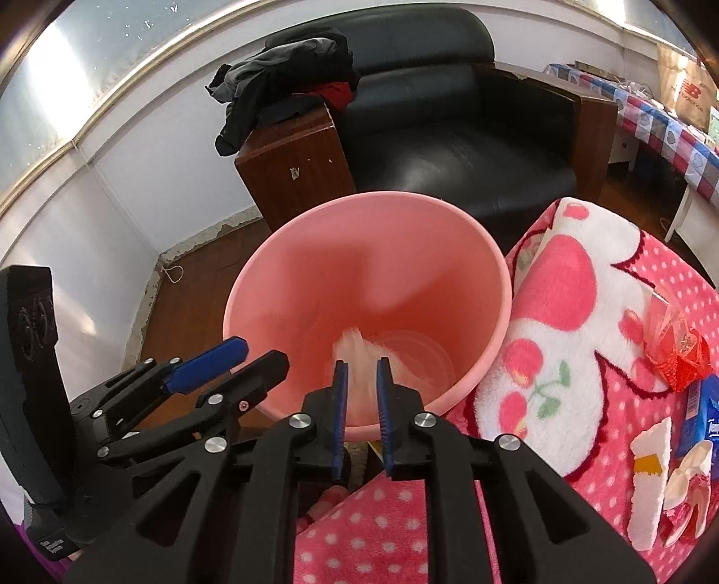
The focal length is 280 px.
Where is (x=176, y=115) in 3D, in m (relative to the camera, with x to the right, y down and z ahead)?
(-0.773, -0.760, 0.783)

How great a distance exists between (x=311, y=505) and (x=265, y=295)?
215 millimetres

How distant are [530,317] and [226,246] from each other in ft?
4.410

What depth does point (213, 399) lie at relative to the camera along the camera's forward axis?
3.83 inches

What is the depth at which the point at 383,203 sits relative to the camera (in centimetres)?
25.8

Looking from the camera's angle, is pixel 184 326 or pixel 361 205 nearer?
pixel 361 205

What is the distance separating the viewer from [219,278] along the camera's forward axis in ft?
3.611

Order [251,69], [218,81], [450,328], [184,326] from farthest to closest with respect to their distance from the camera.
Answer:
[184,326] → [218,81] → [251,69] → [450,328]

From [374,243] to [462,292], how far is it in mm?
104

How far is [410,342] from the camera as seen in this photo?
37.1cm

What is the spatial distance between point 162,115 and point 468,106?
1209mm

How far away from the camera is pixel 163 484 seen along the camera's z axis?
0.045 metres

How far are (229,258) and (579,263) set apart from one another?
4.180 ft

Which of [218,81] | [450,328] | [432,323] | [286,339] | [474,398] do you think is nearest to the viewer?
[474,398]

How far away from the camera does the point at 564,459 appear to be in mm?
115

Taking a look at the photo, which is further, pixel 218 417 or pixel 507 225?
pixel 507 225

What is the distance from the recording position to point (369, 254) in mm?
300

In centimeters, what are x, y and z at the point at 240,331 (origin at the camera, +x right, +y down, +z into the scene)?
(-9.9, 2.9, 21.2)

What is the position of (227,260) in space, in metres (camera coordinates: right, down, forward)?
(-0.613, -0.164, 1.163)

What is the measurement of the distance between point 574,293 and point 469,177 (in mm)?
456

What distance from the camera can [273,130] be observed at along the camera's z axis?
443mm

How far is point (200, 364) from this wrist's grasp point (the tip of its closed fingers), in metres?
0.095

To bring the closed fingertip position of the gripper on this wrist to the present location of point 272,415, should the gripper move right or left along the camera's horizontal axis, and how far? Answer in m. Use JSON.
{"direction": "left", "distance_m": 0.054}

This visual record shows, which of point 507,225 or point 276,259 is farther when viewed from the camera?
point 507,225

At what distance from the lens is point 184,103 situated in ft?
2.472

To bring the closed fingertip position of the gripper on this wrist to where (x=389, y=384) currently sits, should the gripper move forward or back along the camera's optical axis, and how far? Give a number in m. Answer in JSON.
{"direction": "back", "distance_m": 0.027}

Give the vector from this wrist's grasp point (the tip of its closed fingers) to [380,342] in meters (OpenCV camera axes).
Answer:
(0.027, 0.027, 0.251)
